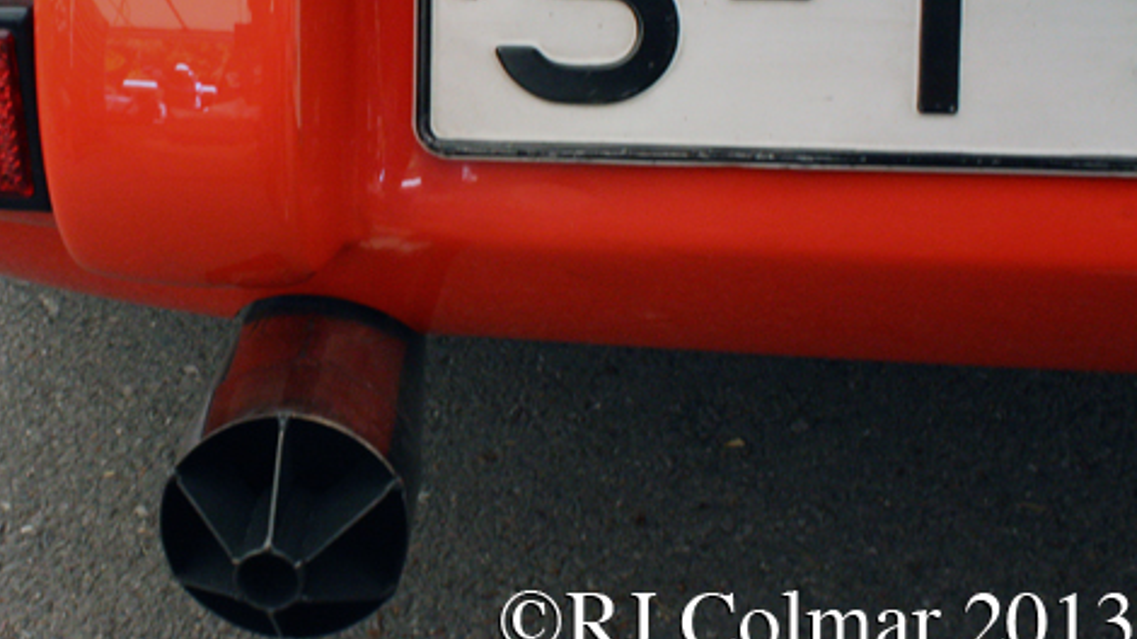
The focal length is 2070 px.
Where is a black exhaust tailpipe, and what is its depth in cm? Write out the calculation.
Pixel: (301, 470)
Edge pixels: (257, 630), (347, 303)
Size in the image = sqrt((347 - 257)^2 + (630 - 303)^2) = 339 px
Physical size: about 9.9 cm
Depth = focal length * physical size / size in the image = 2070 * 9.9 / 339 = 60.5 cm
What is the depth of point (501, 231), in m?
0.62
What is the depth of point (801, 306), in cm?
62.6
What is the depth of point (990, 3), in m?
0.58
